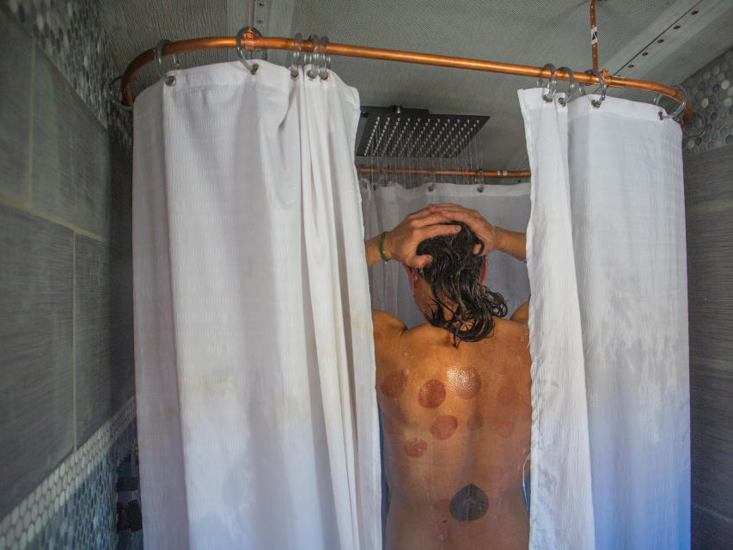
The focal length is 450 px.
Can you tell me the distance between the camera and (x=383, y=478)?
1.35 m

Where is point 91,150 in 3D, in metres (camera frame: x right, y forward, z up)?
(-0.52, 0.86, 0.23)

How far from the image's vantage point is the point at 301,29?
42.7 inches

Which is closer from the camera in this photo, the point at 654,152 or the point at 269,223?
the point at 269,223

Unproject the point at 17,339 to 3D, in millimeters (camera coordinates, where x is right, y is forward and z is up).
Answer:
(-451, 589, -83)

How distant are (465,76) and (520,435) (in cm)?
97

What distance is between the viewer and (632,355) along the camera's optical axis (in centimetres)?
99

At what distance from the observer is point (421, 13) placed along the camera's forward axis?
103cm

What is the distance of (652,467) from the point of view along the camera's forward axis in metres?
1.01

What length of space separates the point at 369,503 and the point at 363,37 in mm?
1053

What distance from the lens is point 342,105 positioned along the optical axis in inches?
34.1

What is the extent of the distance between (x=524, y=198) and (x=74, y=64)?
1.49 metres

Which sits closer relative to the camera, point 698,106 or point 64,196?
point 64,196

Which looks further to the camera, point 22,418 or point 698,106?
point 698,106

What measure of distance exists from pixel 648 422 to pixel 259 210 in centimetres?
96

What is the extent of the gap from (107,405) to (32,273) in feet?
1.35

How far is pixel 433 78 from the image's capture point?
4.14 feet

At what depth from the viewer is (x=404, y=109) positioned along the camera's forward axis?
1353 mm

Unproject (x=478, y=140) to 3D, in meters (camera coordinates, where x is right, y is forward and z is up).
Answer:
(0.42, 1.68, 0.50)

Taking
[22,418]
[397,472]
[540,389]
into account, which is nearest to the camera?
[22,418]

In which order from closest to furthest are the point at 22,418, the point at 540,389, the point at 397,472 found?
the point at 22,418, the point at 540,389, the point at 397,472

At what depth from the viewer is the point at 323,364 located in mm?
784

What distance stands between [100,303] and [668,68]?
5.06ft
